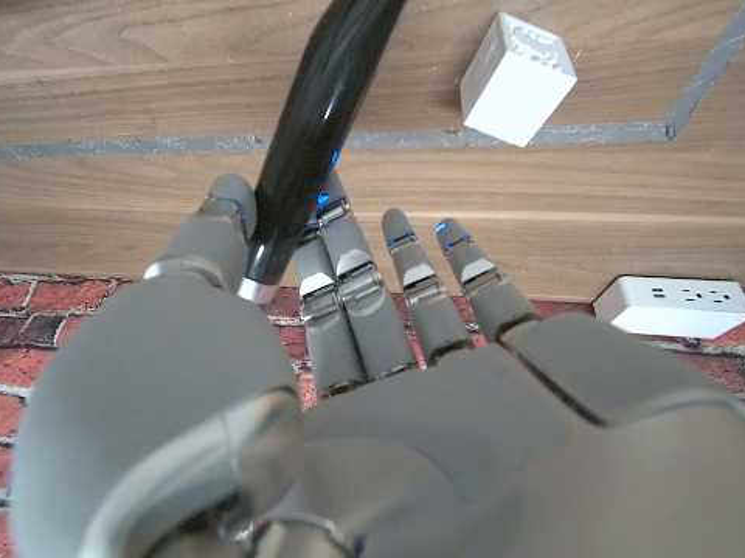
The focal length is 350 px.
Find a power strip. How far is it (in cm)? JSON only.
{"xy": [675, 303], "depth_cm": 43.5}
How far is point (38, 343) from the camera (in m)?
0.61
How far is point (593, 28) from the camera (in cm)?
25.2
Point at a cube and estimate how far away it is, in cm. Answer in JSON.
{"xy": [517, 73], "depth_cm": 23.2}
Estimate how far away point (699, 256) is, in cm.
41.8
